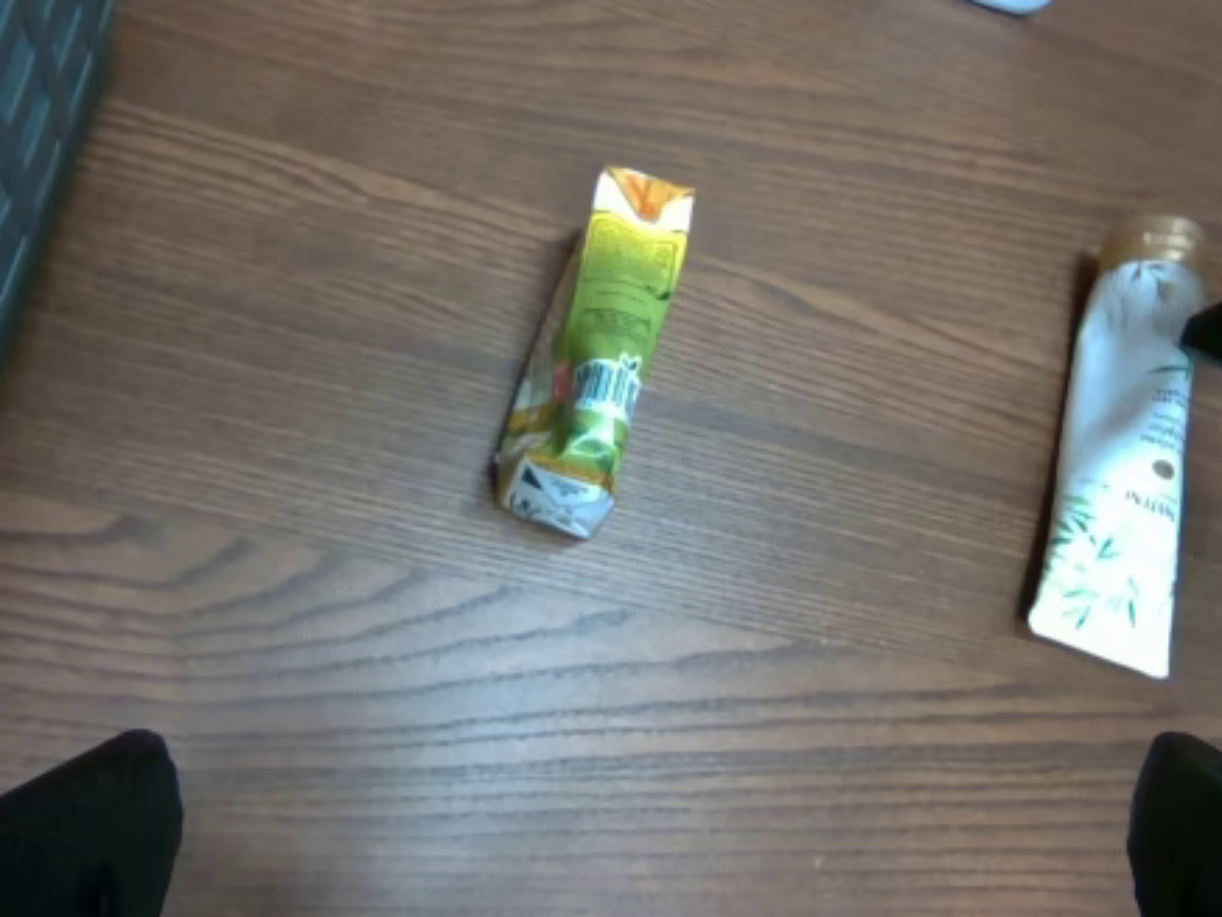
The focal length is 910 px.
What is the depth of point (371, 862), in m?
0.304
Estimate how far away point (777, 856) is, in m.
0.341
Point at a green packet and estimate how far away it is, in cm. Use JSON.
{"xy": [559, 461], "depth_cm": 31.0}
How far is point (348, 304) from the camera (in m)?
0.360
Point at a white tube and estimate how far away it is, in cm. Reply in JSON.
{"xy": [1100, 612], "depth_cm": 38.9}
